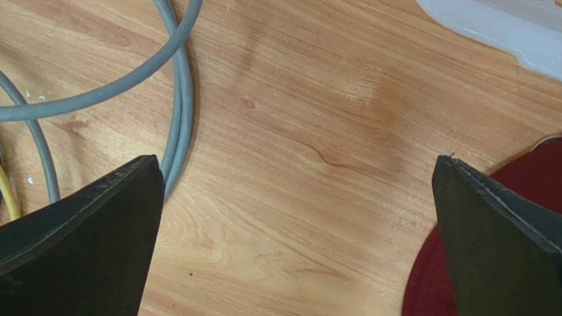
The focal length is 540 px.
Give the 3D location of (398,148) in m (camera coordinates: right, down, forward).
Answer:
(0.070, -0.006, 0.315)

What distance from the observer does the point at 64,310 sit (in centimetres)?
9.3

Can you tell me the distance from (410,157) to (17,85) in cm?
24.9

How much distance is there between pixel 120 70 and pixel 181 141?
0.196ft

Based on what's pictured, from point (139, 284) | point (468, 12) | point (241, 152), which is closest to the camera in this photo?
point (139, 284)

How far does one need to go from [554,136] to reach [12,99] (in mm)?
317

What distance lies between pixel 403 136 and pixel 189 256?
0.493 ft

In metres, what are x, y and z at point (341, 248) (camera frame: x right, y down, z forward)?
(0.037, 0.054, 0.327)

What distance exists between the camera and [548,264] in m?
0.080

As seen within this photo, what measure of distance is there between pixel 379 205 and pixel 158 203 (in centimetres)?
19.7

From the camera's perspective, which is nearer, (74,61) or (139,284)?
(139,284)

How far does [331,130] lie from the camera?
319 millimetres

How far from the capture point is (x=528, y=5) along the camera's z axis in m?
0.291

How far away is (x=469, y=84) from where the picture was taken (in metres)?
0.305

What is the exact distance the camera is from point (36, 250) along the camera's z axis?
85 millimetres

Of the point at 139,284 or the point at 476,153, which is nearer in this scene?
the point at 139,284

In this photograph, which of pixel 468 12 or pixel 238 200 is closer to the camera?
pixel 468 12

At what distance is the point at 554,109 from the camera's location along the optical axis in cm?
30.1

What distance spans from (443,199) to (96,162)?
0.255m

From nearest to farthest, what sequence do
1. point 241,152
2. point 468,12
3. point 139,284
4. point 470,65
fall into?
1. point 139,284
2. point 468,12
3. point 470,65
4. point 241,152

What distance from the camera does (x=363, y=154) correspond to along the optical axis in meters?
0.318

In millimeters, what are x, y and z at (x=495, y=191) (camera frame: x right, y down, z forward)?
(45, 7, 113)

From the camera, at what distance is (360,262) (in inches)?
12.87
